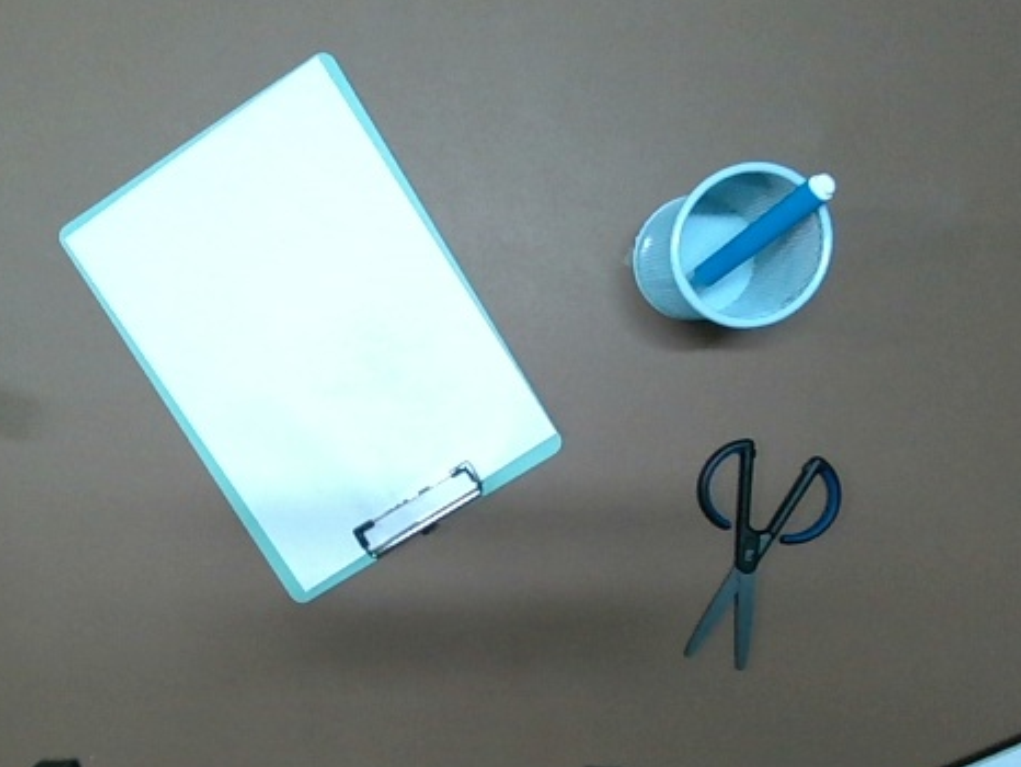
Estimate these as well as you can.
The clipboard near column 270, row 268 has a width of 0.221 m.
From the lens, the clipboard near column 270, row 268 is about 0.577 m away.
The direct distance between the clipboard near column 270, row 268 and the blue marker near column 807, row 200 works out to 0.331 m.
